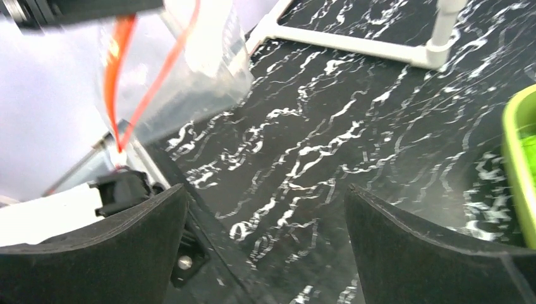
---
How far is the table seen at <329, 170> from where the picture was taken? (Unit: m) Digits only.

0.433

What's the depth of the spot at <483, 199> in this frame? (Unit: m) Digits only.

0.347

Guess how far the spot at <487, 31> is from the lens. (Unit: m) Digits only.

0.464

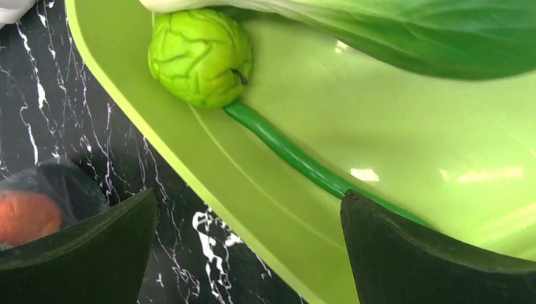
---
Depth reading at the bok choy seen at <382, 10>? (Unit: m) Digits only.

0.160

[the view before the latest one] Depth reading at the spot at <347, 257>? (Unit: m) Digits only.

0.365

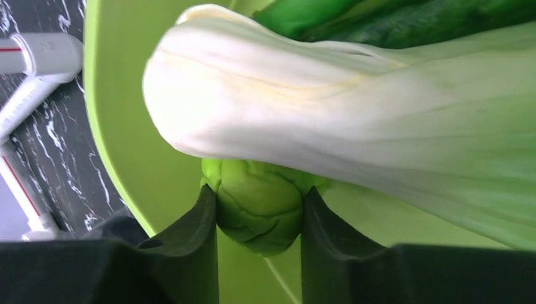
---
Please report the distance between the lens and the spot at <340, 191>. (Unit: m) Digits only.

0.164

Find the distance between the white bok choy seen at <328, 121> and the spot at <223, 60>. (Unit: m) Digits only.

0.039

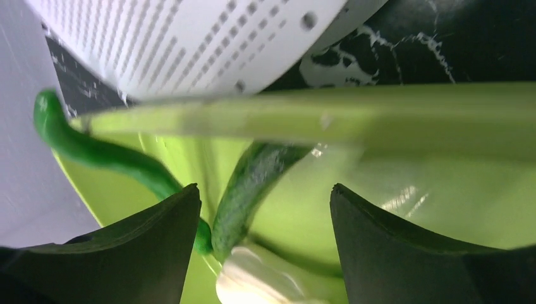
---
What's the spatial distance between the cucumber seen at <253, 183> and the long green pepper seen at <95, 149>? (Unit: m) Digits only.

0.087

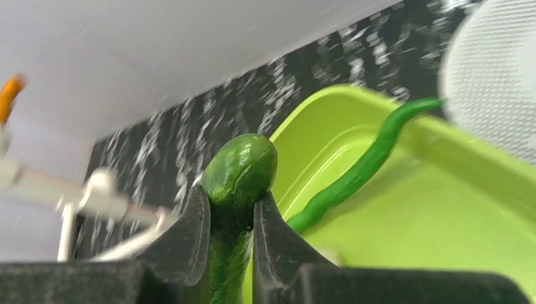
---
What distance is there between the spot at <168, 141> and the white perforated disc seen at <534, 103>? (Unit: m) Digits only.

0.578

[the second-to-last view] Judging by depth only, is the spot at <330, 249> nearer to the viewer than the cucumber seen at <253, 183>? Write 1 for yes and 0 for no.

0

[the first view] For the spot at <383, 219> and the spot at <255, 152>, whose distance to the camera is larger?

spot at <255, 152>

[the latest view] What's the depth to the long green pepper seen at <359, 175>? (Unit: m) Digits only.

0.370

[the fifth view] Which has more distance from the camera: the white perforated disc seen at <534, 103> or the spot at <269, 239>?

white perforated disc seen at <534, 103>

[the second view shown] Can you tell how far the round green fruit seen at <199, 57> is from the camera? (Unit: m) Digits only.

0.192

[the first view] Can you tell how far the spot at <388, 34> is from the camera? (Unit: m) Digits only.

0.531

